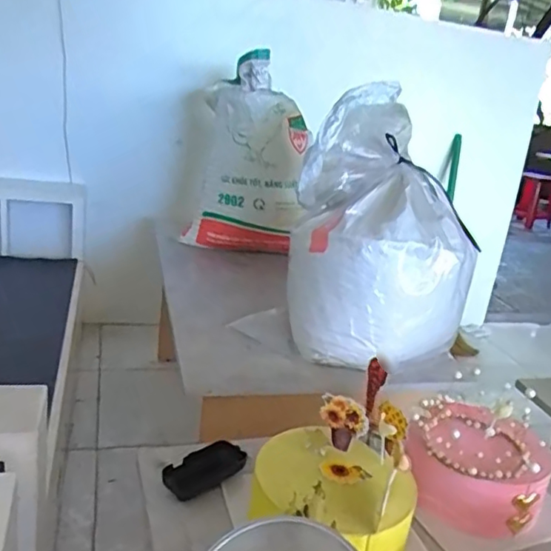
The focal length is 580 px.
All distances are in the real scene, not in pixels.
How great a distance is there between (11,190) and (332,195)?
3.805ft

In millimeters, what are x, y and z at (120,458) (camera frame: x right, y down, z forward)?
(-391, 460, 1452)

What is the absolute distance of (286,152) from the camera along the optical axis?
1.55 m

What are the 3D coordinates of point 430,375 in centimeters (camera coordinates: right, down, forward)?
(30.2, 19.5, 112.0)

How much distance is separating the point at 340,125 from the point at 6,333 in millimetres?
945

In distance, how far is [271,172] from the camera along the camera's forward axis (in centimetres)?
153.4

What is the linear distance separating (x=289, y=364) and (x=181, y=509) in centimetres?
42.8

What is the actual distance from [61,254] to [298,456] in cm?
148.8

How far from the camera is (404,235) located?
1.03 m

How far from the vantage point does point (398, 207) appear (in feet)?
3.49

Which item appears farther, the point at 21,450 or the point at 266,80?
the point at 266,80

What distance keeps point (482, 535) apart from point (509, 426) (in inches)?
5.82

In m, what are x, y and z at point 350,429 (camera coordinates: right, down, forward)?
(0.087, 0.179, 0.670)

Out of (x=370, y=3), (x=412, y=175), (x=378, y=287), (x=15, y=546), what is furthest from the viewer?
(x=370, y=3)

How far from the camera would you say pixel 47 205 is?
1.81 meters

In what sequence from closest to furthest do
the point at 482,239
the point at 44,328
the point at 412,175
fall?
the point at 412,175 < the point at 44,328 < the point at 482,239

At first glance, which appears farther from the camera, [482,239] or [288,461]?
[482,239]

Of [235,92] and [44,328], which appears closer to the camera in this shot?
[44,328]

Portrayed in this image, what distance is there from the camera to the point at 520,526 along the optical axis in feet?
2.26

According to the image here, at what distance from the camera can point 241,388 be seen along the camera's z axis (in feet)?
3.26

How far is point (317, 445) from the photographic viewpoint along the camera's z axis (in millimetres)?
673

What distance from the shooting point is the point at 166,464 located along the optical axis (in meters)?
0.72

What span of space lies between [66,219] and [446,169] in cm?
148.8
